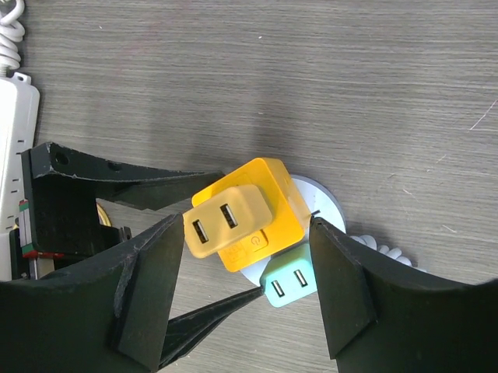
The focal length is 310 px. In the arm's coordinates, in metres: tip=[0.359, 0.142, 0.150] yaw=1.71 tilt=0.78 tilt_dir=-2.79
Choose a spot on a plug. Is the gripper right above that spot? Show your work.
Plug: at (237, 211)
Spot straight below the gripper: (249, 217)
Gap right in the image ~ -0.007 m
Gap up in the image ~ 0.002 m
Image right, in the arm's axes = (cos(yaw), sin(yaw)) = (cos(1.71), sin(1.71)) = (-0.139, 0.990)
Image up, in the arm's axes = (-sin(yaw), cos(yaw)) = (-0.990, -0.139)
Move = gap right * image right + gap up * image up = -0.007 * (-0.139, 0.990) + 0.002 * (-0.990, -0.139) = (-0.001, -0.007) m
Goal = tip + move = (0.359, 0.142) + (-0.001, -0.007) = (0.358, 0.135) m
Distance to move = sqrt((-0.001)**2 + (-0.007)**2) = 0.007 m
Lined up (within 0.02 m)? 0.007 < 0.02, so yes
